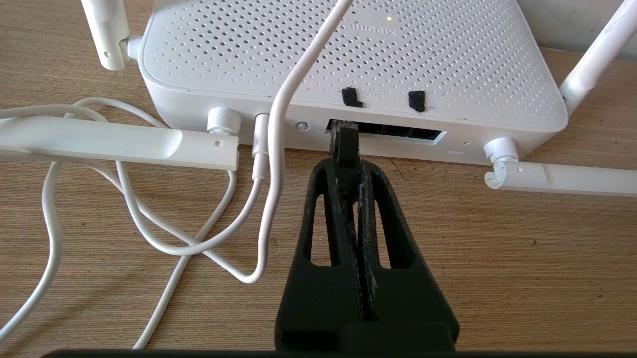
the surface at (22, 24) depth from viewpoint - 16.1 cm
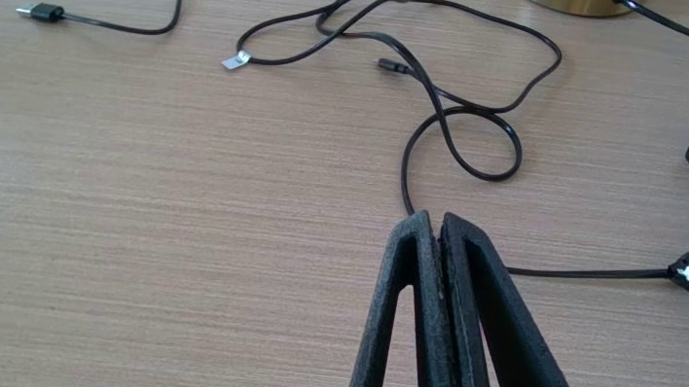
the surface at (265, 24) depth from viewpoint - 45.2 cm
